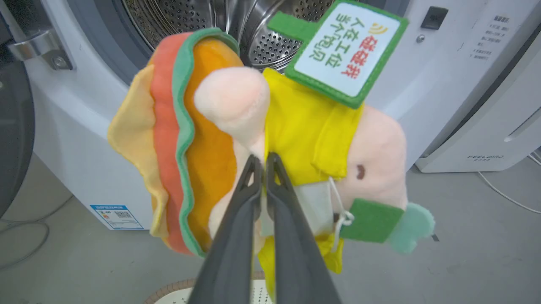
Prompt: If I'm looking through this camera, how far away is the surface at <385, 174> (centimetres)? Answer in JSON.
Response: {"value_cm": 10.2}

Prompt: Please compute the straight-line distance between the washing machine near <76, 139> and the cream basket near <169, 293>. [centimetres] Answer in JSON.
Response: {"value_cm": 25.4}

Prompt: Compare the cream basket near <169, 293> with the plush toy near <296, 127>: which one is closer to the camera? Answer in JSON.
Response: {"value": "plush toy"}

